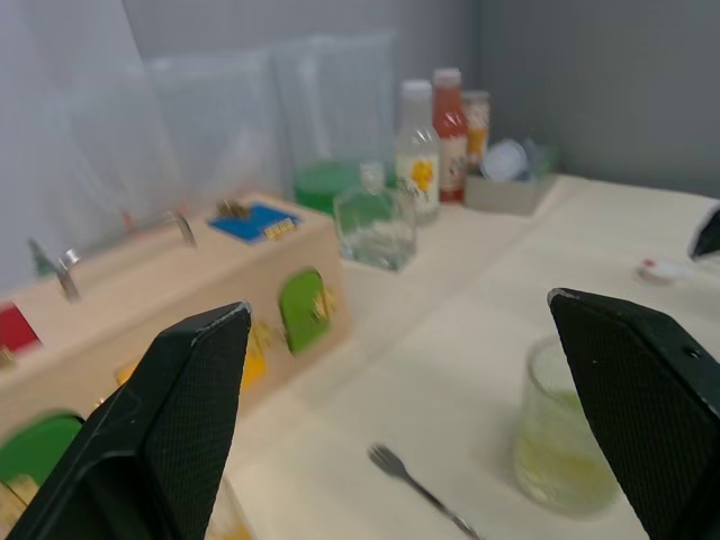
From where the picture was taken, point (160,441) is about 0.06 m away.
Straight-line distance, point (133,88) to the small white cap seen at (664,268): 0.56 m.
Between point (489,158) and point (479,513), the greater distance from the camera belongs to point (489,158).
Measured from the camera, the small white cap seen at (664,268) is 0.48 m away.
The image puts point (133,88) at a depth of 0.38 m.
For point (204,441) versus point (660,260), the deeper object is point (660,260).
